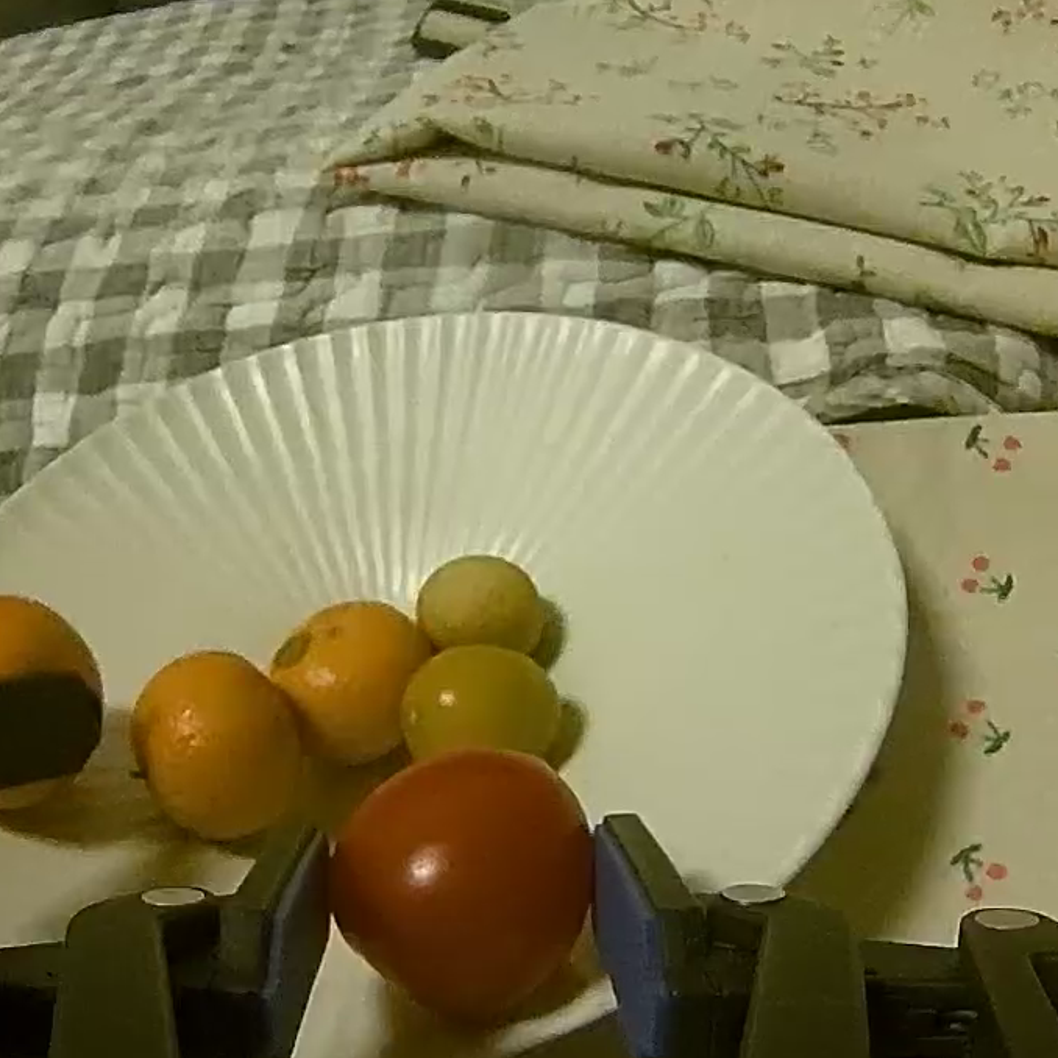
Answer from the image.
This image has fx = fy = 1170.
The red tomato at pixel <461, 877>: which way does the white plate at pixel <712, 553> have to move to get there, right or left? Left.
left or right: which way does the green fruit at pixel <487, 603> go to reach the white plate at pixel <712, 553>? Right.
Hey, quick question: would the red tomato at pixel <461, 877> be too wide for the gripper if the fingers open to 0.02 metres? Yes.
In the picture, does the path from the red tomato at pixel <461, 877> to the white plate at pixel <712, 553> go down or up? Up.
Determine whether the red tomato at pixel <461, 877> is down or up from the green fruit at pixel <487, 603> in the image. Down.
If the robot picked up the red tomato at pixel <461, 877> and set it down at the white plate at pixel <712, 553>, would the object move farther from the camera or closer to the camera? Farther.
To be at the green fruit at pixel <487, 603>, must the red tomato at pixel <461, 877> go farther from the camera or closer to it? Farther.
